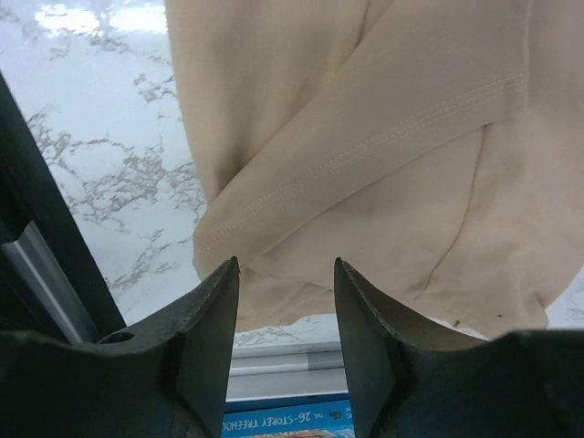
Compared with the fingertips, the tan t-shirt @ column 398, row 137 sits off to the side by 5.0 centimeters right.
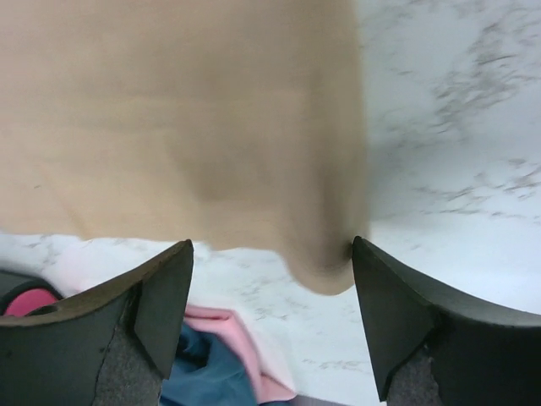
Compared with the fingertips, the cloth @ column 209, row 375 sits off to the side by 5.1 centimeters left.
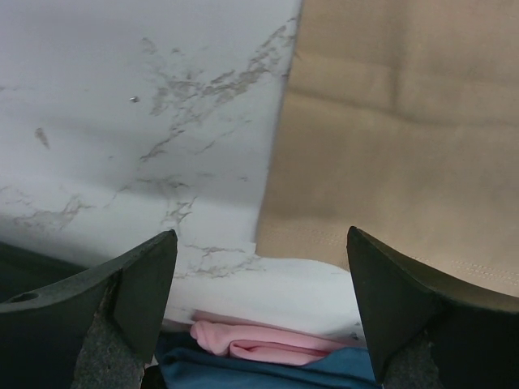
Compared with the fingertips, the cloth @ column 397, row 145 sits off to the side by 6.1 centimeters right.
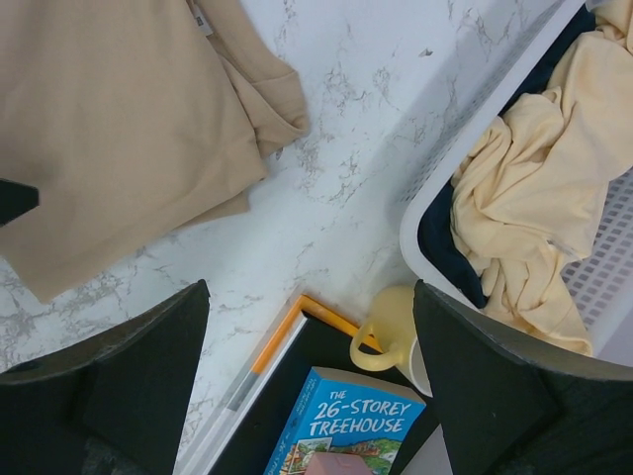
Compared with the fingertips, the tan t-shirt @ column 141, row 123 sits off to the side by 12.8 centimeters left.
